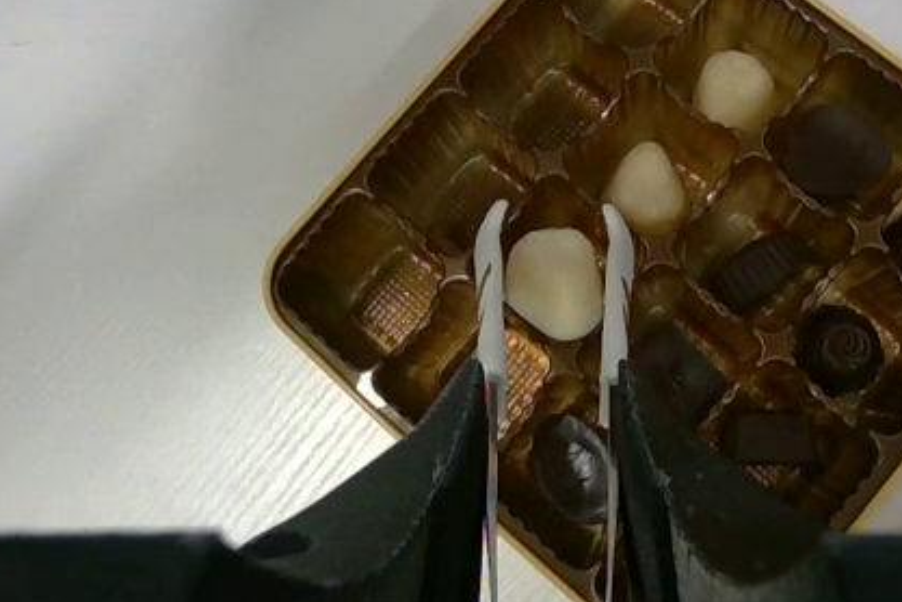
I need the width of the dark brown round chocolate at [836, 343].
~2.5 cm.
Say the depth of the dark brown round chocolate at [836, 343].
~25.4 cm.
